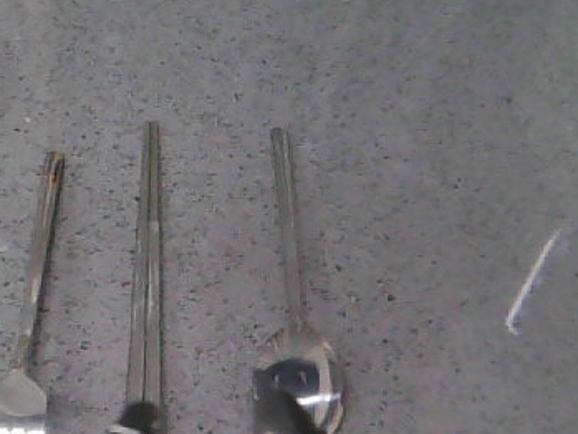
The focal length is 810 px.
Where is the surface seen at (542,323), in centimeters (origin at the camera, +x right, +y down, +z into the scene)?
(10.9, 4.7, 37.1)

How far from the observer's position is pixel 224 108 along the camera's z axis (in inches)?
17.28

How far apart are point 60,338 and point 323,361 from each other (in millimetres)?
108

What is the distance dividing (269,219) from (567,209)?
150 mm

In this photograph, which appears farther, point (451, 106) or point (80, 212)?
point (451, 106)

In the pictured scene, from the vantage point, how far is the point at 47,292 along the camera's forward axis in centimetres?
33.8

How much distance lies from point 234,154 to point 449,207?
10.9 centimetres

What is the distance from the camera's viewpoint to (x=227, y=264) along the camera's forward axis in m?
0.364

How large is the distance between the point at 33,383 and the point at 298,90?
0.228 m

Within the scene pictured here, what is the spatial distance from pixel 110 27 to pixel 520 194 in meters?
0.247

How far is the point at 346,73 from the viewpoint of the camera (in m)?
0.476

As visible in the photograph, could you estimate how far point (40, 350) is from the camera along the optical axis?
318 mm

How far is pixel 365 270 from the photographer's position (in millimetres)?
376

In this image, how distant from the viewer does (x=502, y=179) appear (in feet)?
1.420

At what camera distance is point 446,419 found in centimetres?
32.9

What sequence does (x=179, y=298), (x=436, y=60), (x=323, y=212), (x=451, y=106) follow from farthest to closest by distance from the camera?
(x=436, y=60) > (x=451, y=106) > (x=323, y=212) > (x=179, y=298)

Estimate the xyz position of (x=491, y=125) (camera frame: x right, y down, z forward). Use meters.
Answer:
(0.109, -0.050, 0.463)

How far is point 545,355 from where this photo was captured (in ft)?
1.179

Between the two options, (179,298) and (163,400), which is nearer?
(163,400)

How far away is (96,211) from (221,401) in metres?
0.114

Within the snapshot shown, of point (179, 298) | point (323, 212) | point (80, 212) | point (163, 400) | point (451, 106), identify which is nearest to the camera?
point (163, 400)

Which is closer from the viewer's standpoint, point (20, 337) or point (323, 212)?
point (20, 337)

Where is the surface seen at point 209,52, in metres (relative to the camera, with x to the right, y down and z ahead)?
(-0.046, -0.095, 0.472)
